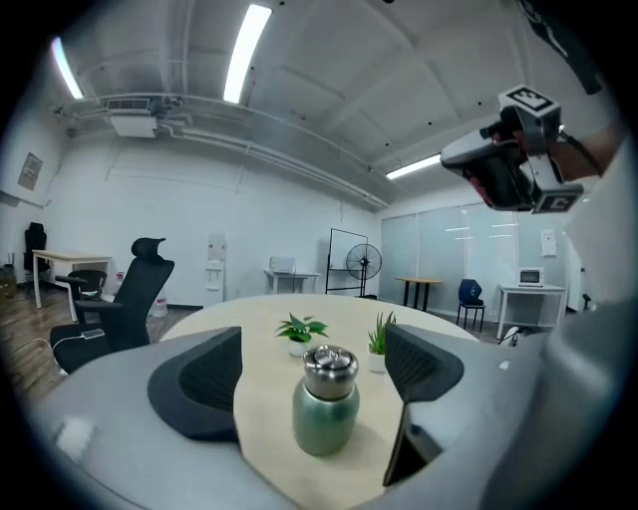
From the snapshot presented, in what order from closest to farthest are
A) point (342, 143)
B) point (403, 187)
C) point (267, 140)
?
point (267, 140)
point (342, 143)
point (403, 187)

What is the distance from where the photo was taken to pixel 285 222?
282.3cm

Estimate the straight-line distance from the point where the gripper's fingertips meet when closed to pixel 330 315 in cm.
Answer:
54.3

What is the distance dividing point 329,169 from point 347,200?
92.6 cm

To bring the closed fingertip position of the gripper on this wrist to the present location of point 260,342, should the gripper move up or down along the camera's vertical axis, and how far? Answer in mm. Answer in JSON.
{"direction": "down", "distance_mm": 178}

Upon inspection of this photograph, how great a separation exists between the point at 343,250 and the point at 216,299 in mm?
2567

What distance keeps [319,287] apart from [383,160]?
3262 millimetres

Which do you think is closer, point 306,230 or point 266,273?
point 266,273

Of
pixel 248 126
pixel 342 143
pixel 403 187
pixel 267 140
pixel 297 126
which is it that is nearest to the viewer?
pixel 297 126

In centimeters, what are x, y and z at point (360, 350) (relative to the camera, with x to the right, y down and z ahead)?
(11.0, 25.0, 34.4)

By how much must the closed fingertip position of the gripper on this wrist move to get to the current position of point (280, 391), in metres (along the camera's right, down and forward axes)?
(-0.070, 0.175, 0.082)

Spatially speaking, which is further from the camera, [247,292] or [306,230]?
[306,230]

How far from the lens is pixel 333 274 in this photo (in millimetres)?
3327

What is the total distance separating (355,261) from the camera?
10.606ft

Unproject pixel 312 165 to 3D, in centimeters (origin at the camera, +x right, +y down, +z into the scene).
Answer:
(-10.2, -162.4, 252.6)

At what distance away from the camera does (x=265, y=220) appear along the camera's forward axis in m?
2.605

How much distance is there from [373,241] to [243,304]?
3.966m

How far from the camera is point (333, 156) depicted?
3.031 m

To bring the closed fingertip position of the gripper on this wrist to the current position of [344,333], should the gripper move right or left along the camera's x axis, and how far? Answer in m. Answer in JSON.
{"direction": "right", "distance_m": 0.076}

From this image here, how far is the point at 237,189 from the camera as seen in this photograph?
2.316 meters

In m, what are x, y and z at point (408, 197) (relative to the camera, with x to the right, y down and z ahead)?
(2.383, -1.494, 3.494)

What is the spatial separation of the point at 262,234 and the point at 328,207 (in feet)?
5.499

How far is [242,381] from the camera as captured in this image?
0.201 meters

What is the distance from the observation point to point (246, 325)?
17.00 inches

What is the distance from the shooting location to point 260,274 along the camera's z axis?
8.343 feet

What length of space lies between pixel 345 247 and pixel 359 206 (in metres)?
1.506

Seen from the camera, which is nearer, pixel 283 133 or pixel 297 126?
pixel 297 126
